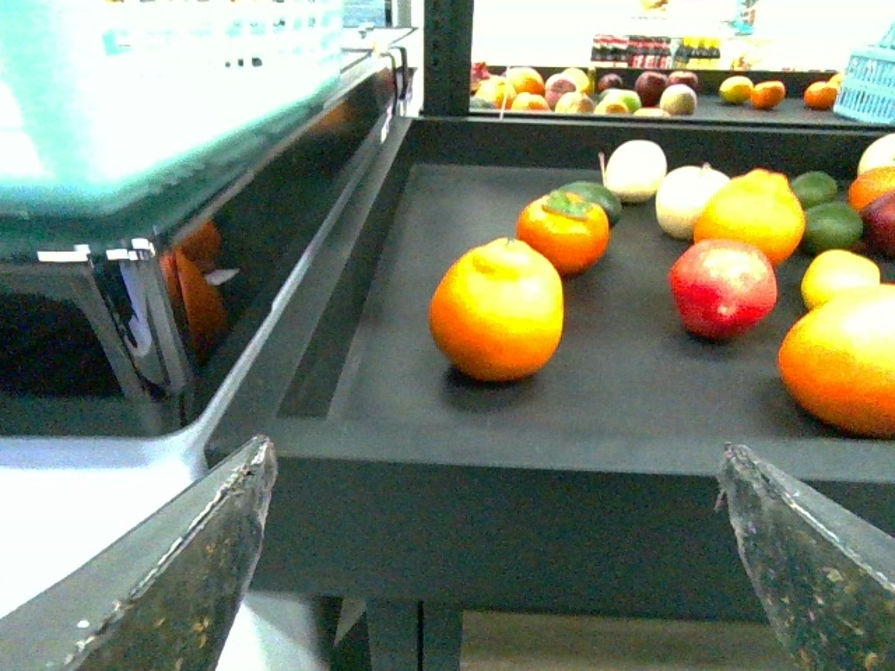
Operator: If we moved the smaller yellow fruit near [836, 271] instead of the camera, which way sideways would it need to go to be horizontally centred in the photo?
Robot: Left.
Operator: For a robot that picked up the smaller yellow fruit near [836, 271], which way would it carry it to reach the big orange near [495, 308], left or right in the frame?
Robot: Left.
Operator: Compared with 20 centimetres, is the big orange near [495, 308] narrower? Answer yes or no.
Robot: Yes.
